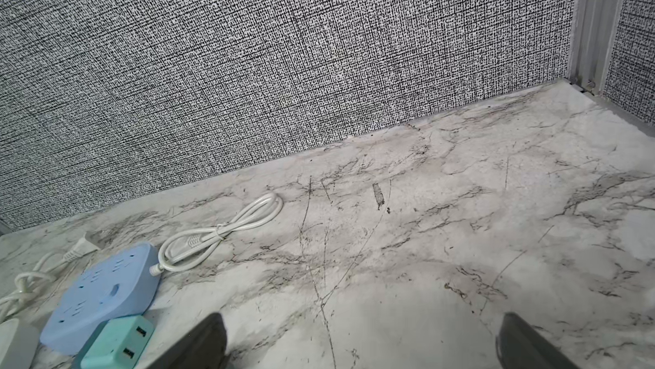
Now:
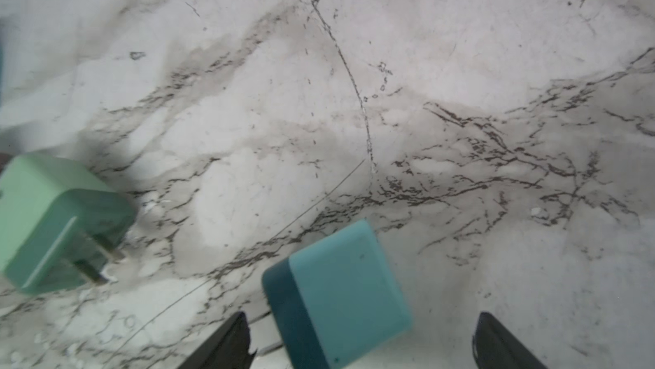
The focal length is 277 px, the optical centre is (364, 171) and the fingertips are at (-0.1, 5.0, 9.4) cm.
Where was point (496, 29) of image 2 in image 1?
[426, 329]
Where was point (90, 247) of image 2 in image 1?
out of view
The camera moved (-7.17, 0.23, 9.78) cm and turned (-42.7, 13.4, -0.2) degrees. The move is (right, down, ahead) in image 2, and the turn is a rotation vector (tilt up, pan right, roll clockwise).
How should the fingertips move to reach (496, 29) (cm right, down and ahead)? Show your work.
Same point in image 1: (426, 329)
Lens distortion: small
With the camera's turn undone = (426, 329) rotated by (42.7, -13.4, 0.2) degrees = (354, 105)
Shift in x = 354 - 496 = -142 px
Pixels from centre = 354 - 364 = -10 px
Depth = (focal length * move right - pixels from centre * move ahead) / shift = (277 * (-7.17) - (-10) * 9.78) / (-142) = (-1986.09 - (-97.8)) / (-142) = -1888.29 / (-142) = 13.3 cm
Right of the camera ~ 6.4 cm
Down from the camera ~ -6.4 cm
From the fingertips = (right, down, depth) - fingertips = (6.4, -6.4, 13.3) - (-0.1, 5.0, 9.4) = (6.5, -11.4, 3.9) cm
Between the fingers? no
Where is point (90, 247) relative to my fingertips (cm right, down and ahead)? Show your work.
Same point in image 1: out of view, so can't triangulate
Depth by eye ~ 12.2 cm
Right of the camera ~ -12.1 cm
Down from the camera ~ 3.2 cm
From the fingertips = (right, down, depth) - fingertips = (-12.1, 3.2, 12.2) - (-0.1, 5.0, 9.4) = (-12.0, -1.8, 2.8) cm
Between the fingers? no
